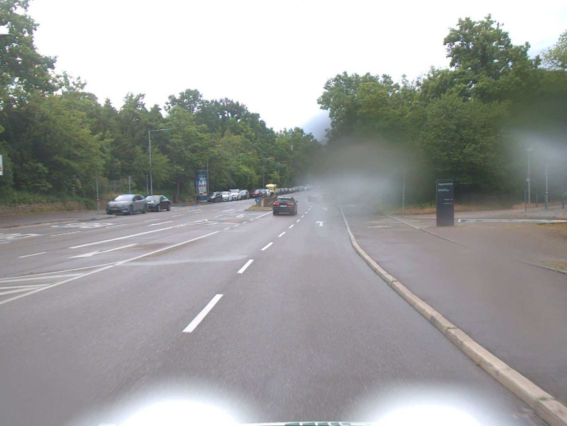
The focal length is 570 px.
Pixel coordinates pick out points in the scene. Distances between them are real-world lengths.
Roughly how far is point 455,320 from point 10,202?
39.7 metres

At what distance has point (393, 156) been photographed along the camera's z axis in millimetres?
43773

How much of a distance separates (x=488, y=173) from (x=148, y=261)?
122 feet

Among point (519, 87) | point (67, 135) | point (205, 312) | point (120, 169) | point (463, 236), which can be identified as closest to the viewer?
point (205, 312)

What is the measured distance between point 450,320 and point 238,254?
1092 centimetres

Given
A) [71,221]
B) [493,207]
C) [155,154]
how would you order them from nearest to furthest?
[71,221] → [493,207] → [155,154]

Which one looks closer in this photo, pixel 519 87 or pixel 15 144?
pixel 15 144

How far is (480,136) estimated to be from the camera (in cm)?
4124

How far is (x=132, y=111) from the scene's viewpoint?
71371 mm

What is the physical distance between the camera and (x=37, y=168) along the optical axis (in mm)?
45322

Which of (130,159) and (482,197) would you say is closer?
(482,197)

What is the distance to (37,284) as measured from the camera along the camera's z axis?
10.9 meters

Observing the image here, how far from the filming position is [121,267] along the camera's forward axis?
45.0 feet

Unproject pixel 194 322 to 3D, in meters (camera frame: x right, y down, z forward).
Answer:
(-1.18, 1.37, 7.61)

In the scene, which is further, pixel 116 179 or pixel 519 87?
pixel 116 179

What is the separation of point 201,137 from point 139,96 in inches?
356

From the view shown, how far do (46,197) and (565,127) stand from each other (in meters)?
38.3

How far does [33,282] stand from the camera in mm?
11292

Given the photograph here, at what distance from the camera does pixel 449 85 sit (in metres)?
48.0

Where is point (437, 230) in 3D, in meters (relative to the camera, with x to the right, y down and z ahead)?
(6.64, 0.70, 24.53)

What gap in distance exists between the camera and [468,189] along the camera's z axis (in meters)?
48.9

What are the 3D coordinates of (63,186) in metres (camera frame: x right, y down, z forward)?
(-18.49, -2.15, 48.62)

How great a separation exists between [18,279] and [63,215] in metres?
29.4
